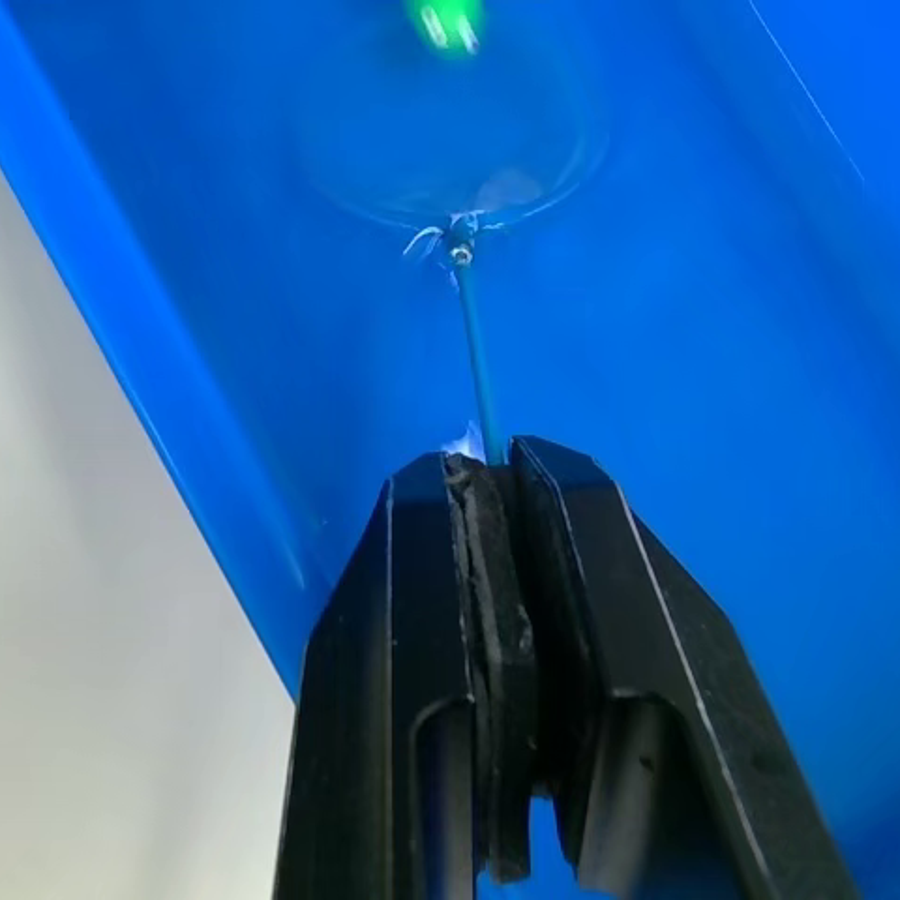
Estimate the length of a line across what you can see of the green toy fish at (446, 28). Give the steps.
Real size ~ 1.4 cm
Opposite edges: (417, 28), (480, 28)
Size in the image = 480 - 417 = 63 px
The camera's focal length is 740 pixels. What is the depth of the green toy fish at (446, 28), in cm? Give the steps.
Distance from the camera = focal length * real size / size in the image = 740 * 1.4 / 63 = 16.4 cm
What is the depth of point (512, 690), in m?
0.062
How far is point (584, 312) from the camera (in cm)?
15.8
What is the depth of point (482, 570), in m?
0.069
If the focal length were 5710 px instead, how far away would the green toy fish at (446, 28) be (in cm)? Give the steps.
Distance from the camera = focal length * real size / size in the image = 5710 * 1.4 / 63 = 126.9 cm
